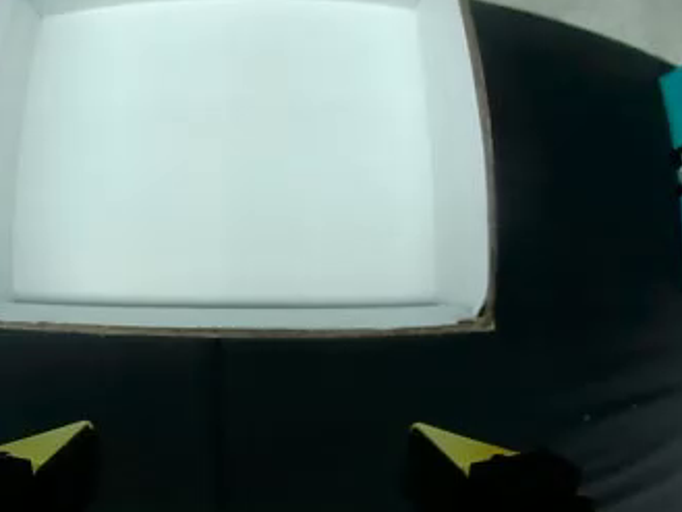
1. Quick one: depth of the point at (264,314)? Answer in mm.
318 mm.
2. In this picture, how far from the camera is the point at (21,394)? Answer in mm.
300 mm.
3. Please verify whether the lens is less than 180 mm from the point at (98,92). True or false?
False.
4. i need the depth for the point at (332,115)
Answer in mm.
358 mm.
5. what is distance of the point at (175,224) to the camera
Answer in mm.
331 mm.
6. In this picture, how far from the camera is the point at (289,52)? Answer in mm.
352 mm.
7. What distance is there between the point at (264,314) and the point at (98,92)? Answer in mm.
241 mm.
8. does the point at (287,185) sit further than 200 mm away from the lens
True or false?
True.
